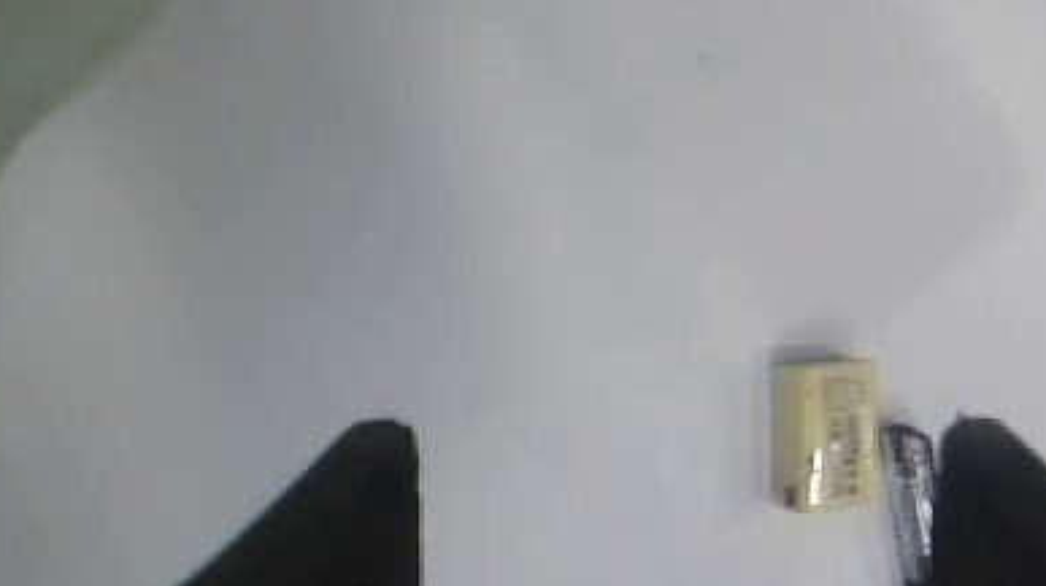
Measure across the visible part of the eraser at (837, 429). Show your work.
Physical span ≈ 2.6 cm
Opposite edges: (768, 429), (879, 429)
Span in pixels = 879 − 768 = 111 px
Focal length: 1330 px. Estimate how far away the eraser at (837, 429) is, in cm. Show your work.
Distance from the camera = focal length × physical span ÷ span in pixels = 1330 × 2.6 ÷ 111 = 31.2 cm
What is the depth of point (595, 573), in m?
0.277
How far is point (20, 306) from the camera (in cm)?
22.1
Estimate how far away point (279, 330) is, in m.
0.243
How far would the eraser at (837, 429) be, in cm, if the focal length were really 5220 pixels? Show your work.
Distance from the camera = focal length × physical span ÷ span in pixels = 5220 × 2.6 ÷ 111 = 122.3 cm
